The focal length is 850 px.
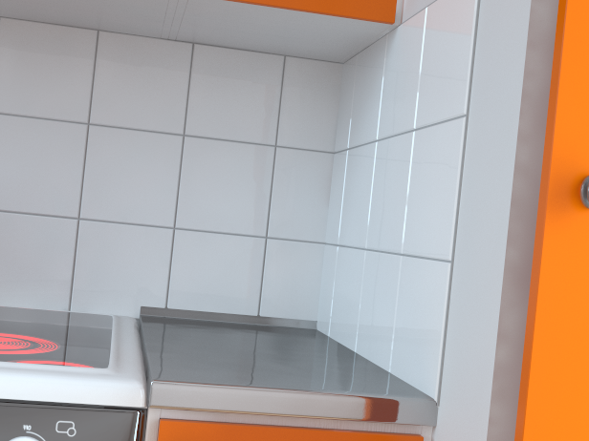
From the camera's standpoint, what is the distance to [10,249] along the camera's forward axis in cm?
161

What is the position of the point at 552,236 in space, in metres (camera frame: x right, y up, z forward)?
(0.25, -0.02, 0.83)

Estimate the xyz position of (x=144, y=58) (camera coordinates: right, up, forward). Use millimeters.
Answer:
(-295, 320, 1663)

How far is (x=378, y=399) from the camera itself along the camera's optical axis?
1065 mm

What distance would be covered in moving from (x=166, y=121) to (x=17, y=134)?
29cm

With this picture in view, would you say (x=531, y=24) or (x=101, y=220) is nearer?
(x=531, y=24)

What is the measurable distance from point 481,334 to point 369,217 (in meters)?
0.50

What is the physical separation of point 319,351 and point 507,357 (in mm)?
504

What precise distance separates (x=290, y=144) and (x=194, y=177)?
0.67 feet

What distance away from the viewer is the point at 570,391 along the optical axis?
835 millimetres

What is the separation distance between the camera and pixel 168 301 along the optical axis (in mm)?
1676

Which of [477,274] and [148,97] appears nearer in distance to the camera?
[477,274]

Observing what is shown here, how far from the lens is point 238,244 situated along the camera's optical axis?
1704 mm

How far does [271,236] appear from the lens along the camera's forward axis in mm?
1717

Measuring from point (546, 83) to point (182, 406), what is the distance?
563mm

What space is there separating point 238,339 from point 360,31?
0.57 meters

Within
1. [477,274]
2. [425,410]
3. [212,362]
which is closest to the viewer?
[477,274]

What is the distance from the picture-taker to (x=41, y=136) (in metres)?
1.62

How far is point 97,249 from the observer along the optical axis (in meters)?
1.65

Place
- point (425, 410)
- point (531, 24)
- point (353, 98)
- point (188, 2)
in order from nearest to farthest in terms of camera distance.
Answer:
point (531, 24) < point (425, 410) < point (188, 2) < point (353, 98)

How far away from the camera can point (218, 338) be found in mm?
1436

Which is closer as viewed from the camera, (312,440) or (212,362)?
(312,440)

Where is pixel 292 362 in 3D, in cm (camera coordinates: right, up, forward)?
(0, -21, 126)
